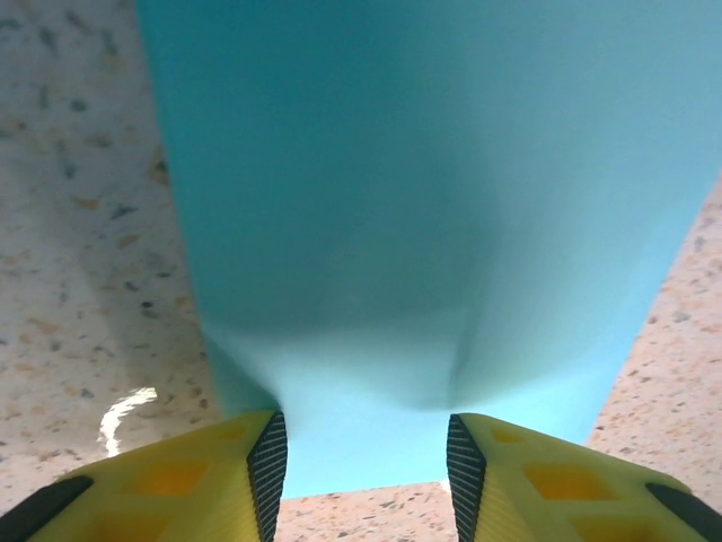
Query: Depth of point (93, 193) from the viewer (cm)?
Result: 6.1cm
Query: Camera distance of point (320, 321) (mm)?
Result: 82mm
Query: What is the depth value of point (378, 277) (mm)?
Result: 80mm
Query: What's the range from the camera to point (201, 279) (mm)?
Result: 72mm
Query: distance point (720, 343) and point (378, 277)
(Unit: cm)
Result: 10.1cm
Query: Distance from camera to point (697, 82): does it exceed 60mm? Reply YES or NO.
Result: YES
